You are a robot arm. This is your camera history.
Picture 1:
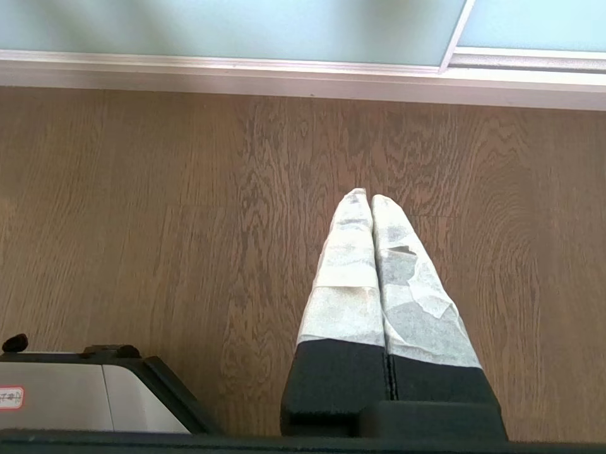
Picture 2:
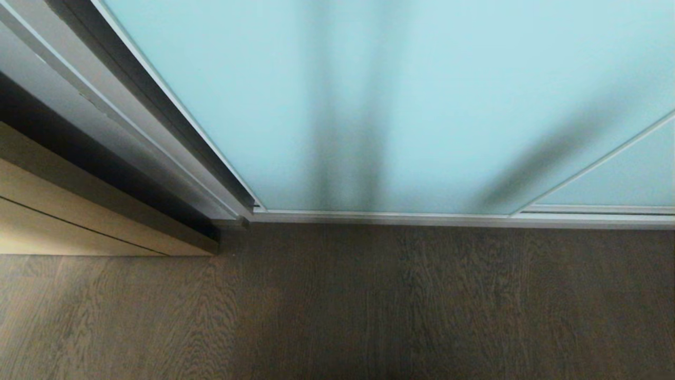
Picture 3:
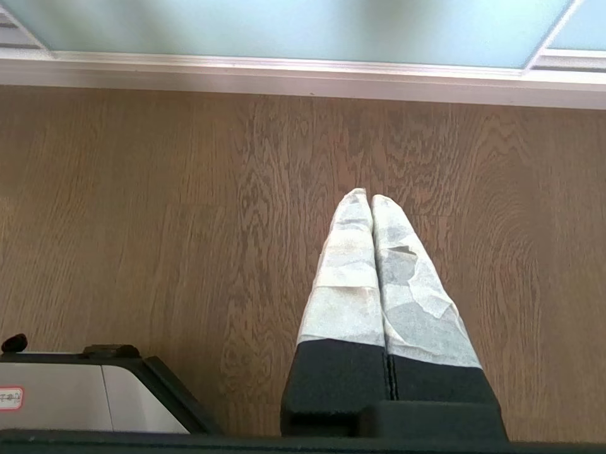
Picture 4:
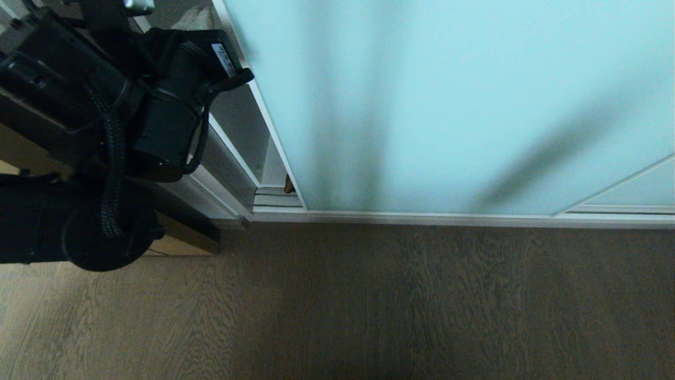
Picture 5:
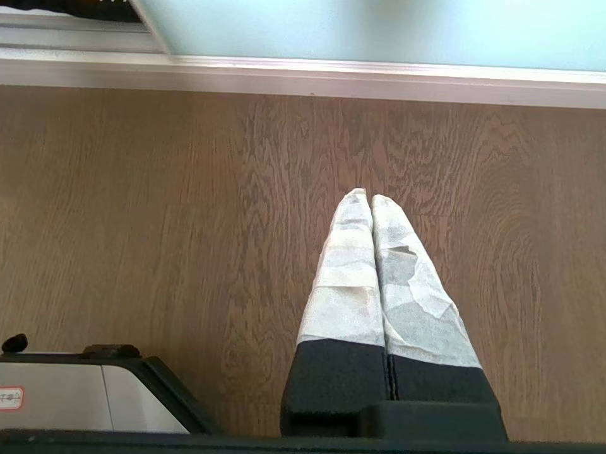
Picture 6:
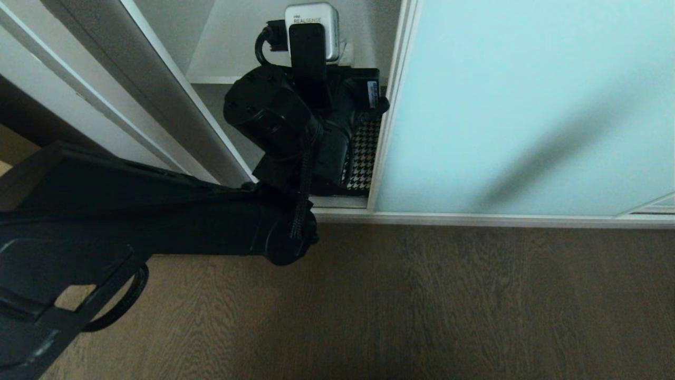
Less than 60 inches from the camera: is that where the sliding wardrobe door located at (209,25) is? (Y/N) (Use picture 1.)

Y

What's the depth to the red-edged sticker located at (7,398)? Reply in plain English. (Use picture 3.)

Maybe 16.9 inches.

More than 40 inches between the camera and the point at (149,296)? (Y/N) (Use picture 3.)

N

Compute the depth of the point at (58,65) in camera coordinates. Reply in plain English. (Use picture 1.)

Around 29.8 inches.

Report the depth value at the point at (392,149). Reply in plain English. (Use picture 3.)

Somewhere near 29.0 inches.

